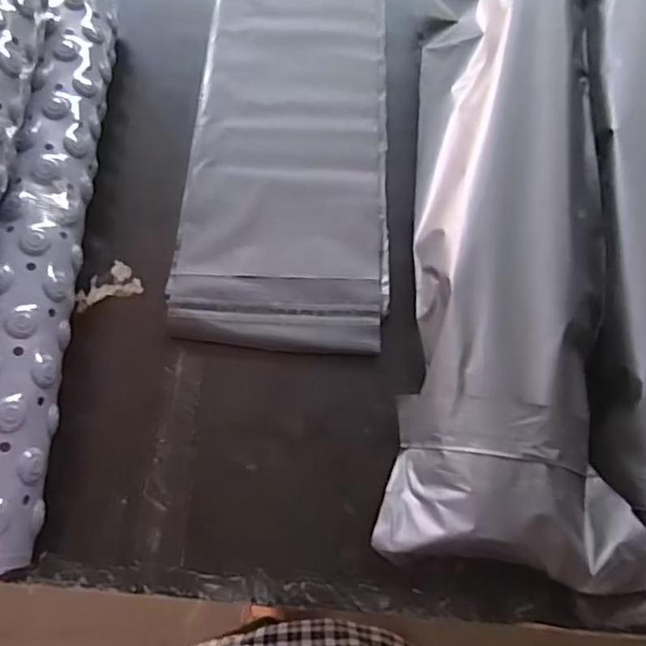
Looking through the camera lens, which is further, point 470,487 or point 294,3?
point 294,3

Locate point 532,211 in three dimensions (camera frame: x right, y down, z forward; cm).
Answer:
(17.5, -9.4, 50.1)

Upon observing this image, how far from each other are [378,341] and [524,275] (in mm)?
141

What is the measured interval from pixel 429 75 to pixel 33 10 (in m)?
0.417

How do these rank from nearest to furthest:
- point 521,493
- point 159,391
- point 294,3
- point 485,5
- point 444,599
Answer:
point 521,493, point 444,599, point 159,391, point 485,5, point 294,3

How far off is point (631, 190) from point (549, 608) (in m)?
0.343

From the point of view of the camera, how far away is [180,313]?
0.554 meters

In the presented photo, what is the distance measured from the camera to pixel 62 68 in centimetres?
58.8

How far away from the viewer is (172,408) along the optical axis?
0.539 m

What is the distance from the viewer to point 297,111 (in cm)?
64.6

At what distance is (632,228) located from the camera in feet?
1.679

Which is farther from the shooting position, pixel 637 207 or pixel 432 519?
pixel 637 207

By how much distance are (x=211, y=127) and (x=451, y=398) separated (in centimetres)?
39.7

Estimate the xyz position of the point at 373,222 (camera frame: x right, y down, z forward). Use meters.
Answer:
(0.050, -0.103, 0.597)

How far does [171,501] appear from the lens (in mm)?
515

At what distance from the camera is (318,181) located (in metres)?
0.609

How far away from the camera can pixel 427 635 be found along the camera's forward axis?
120.7 cm

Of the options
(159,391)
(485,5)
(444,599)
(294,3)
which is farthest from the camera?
(294,3)

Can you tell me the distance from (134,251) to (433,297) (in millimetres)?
308

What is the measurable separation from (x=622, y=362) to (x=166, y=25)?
2.093 ft

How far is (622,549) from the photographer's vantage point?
1.420 feet

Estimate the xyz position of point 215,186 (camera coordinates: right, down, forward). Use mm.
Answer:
(-116, -148, 616)

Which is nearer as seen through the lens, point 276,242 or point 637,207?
point 637,207
